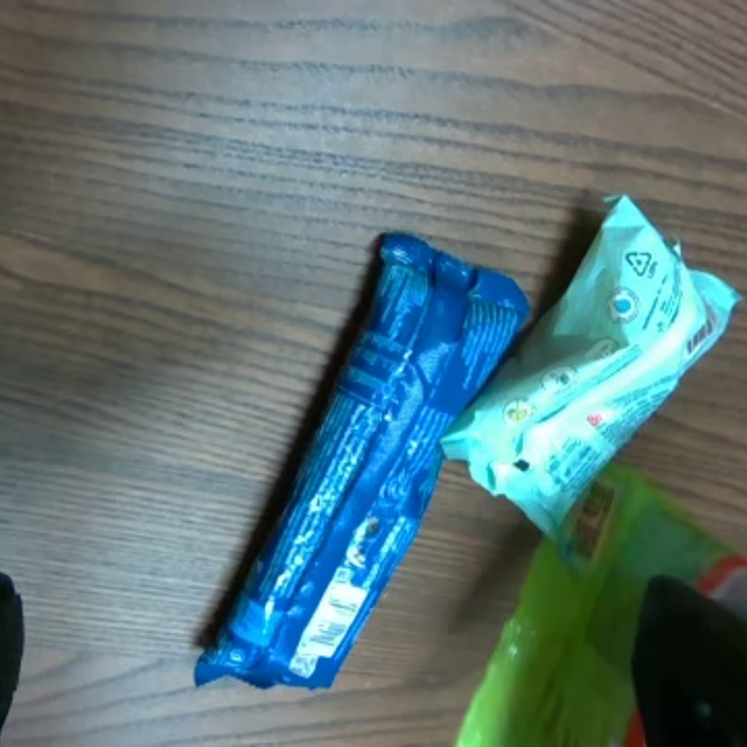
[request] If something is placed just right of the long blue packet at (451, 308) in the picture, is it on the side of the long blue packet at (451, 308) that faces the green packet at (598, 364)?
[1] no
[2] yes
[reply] [2]
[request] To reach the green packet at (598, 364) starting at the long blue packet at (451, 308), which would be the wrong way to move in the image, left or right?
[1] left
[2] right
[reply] [1]
